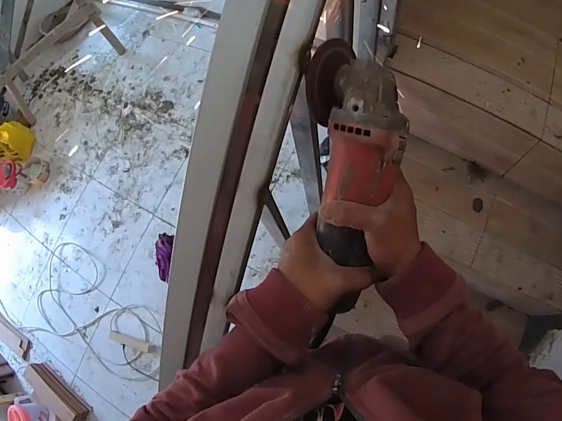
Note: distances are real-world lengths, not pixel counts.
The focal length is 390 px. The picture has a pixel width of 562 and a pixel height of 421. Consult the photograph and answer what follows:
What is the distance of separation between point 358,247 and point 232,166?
0.455ft

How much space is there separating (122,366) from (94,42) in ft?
7.272

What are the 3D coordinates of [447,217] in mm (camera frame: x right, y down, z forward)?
(407, 22, 889)

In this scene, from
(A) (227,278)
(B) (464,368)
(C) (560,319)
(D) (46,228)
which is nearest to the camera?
(B) (464,368)

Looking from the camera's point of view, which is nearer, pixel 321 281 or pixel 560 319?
pixel 321 281

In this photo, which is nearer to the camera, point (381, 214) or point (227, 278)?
point (381, 214)

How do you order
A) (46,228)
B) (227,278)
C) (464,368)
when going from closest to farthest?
(464,368) < (227,278) < (46,228)

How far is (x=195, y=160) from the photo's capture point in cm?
28.3

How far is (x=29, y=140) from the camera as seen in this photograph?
2.163 meters

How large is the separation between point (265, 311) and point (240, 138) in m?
0.158

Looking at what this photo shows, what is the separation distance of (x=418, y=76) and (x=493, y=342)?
0.620 metres

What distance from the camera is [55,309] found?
6.184 feet

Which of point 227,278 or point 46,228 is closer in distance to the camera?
point 227,278

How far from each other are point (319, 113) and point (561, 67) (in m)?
0.783

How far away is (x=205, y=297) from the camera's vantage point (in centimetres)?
35.9

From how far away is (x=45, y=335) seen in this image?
72.96 inches

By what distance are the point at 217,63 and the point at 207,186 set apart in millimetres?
91

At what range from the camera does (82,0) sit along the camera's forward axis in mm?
1874

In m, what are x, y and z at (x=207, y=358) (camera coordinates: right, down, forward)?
(-0.071, 0.144, 0.353)

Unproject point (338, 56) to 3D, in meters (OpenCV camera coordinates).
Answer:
(0.057, -0.153, 0.361)

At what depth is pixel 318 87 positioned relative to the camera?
35.2 cm

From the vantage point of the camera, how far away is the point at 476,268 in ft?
2.817

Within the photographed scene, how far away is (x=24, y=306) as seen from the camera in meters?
1.928
